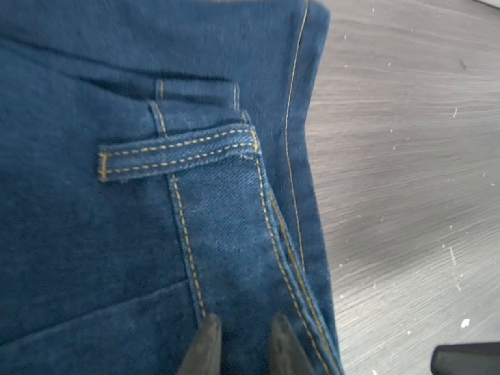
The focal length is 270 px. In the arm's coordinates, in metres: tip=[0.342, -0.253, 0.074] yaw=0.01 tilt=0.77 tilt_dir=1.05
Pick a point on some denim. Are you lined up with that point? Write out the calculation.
Denim: pixel (80, 192)
Spot straight below the gripper: (192, 299)
Offset right in the image ≈ -0.054 m
Offset up in the image ≈ 0.048 m
Image right, in the arm's axes = (cos(yaw), sin(yaw)) = (cos(0.01), sin(0.01)) = (1.000, 0.010)
Image up, in the arm's axes = (-sin(yaw), cos(yaw)) = (-0.010, 1.000)
Move = offset right × image right + offset up × image up = -0.054 × (1.000, 0.010) + 0.048 × (-0.010, 1.000) = (-0.054, 0.047) m
Goal = tip + move = (0.342, -0.253) + (-0.054, 0.047) = (0.288, -0.206) m
Length of the move = √((-0.054)² + 0.047²) = 0.072 m
Lined up (within 0.02 m)? 0.072 ≥ 0.02, so no
